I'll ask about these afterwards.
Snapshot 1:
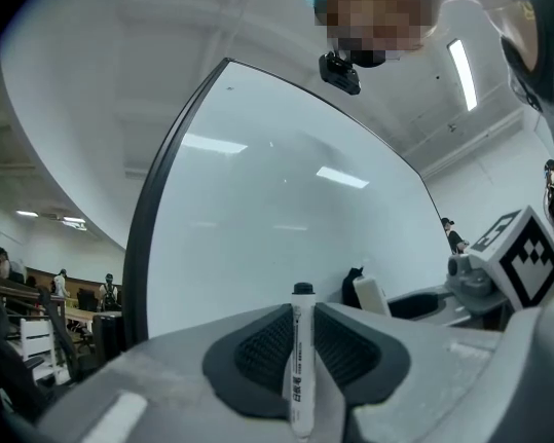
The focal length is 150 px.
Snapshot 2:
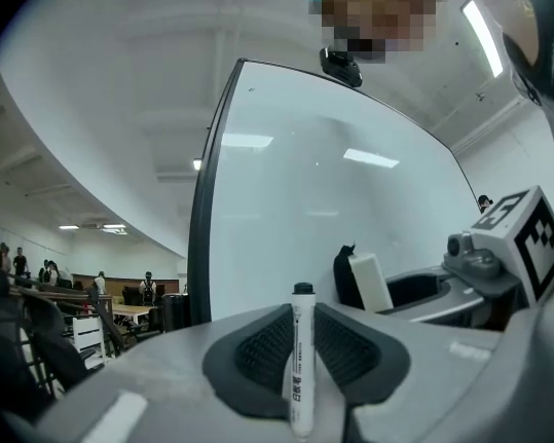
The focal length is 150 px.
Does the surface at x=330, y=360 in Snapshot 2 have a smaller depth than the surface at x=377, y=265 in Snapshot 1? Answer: Yes
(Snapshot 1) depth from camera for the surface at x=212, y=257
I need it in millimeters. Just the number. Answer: 124
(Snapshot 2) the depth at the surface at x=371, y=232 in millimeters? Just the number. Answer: 192
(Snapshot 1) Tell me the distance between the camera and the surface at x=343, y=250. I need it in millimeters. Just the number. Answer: 193
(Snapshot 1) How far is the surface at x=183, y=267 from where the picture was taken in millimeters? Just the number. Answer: 111
